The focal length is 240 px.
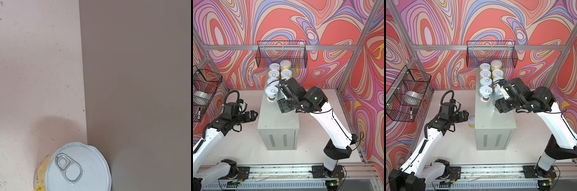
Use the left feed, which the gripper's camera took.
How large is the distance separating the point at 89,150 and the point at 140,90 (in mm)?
82

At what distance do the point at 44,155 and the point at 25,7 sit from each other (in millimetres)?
207

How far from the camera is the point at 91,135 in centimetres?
31.5

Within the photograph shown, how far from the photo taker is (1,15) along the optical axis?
336 millimetres

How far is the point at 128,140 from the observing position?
9.46 inches

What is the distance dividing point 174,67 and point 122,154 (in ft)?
0.33

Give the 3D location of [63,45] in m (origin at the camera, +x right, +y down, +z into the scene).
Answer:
(-0.050, -0.069, 0.364)

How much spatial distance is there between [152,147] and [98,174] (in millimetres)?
75

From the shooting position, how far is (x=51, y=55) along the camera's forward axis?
0.35 metres

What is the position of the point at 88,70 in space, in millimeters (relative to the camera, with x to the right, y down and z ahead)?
(-12, -31, 347)

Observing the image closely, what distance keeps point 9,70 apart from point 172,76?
21.2 centimetres

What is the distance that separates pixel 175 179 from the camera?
0.590 feet

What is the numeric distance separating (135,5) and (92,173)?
168mm

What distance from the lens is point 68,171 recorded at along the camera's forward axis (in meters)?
0.24

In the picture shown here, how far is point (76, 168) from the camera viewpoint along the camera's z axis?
0.24m

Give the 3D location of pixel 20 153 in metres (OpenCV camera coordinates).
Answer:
(-0.094, 0.068, 0.280)

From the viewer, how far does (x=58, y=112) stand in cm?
32.3

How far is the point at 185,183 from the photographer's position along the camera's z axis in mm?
171
